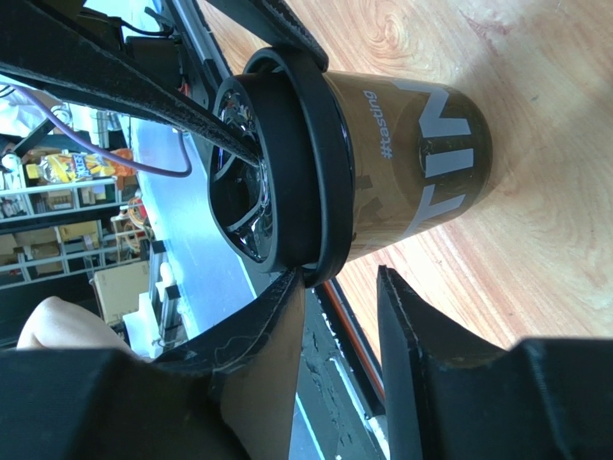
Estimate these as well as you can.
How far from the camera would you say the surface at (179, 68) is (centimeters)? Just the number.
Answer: 51.8
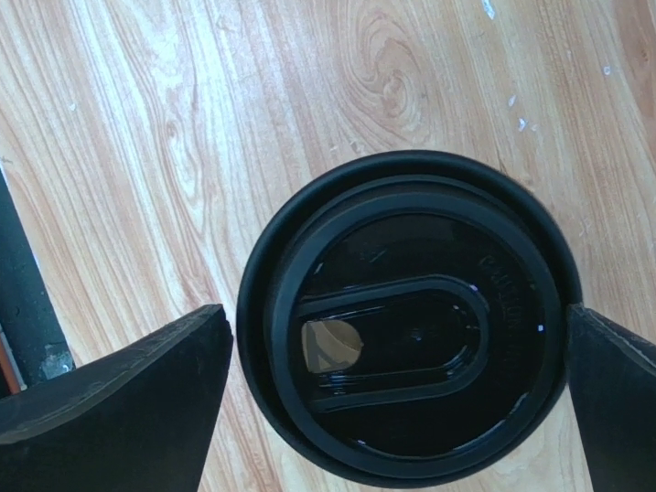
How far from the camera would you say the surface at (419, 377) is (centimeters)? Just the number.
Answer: 14.4
